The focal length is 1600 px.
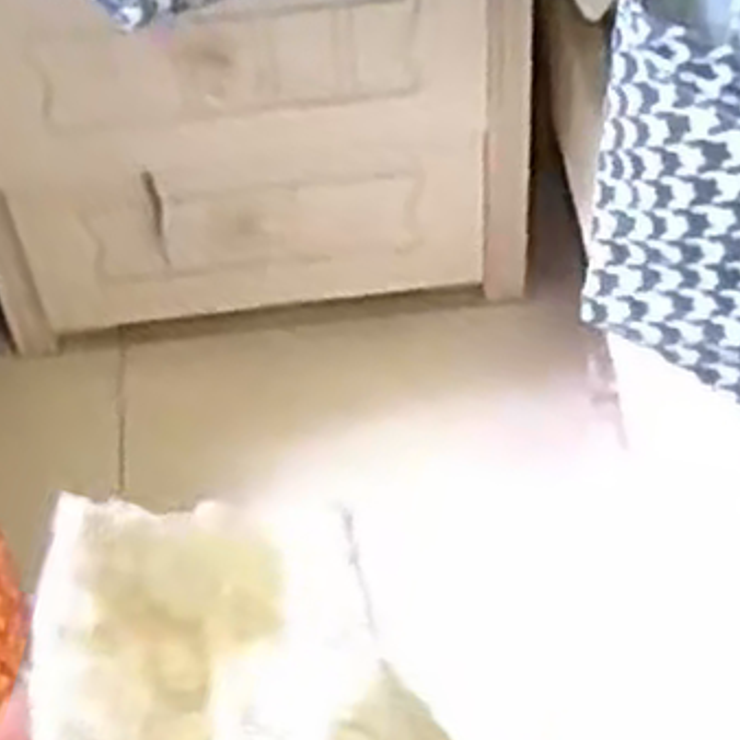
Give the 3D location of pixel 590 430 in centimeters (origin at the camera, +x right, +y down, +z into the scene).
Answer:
(16.9, 4.6, 124.5)

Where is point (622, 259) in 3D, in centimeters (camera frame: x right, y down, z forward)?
(11.5, -5.0, 72.9)

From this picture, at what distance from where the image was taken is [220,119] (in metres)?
1.139

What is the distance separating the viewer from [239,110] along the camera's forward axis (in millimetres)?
1128

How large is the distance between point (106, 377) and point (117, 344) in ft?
0.158

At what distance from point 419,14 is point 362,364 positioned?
0.384 metres

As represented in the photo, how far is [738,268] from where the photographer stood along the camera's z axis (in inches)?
26.07

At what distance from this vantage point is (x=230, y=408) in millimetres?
1351

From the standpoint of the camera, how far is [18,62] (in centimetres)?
107.6

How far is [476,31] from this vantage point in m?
1.093

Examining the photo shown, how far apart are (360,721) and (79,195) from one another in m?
0.983

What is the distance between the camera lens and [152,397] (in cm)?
136.9

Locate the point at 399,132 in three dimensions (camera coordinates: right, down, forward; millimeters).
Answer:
(22, -176, 1177)

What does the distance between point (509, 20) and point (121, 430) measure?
47.9 cm

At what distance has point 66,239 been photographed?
1250 millimetres

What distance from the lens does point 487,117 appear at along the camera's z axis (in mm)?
1189
